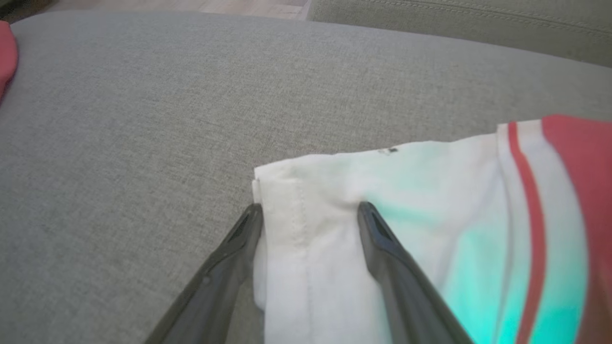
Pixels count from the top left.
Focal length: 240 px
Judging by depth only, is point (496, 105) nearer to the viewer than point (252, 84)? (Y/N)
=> Y.
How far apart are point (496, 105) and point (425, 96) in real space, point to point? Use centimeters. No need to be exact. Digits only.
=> 4
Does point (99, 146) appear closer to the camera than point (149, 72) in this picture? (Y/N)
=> Y.
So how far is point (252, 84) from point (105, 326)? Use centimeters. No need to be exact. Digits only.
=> 14
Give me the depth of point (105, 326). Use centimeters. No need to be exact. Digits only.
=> 9
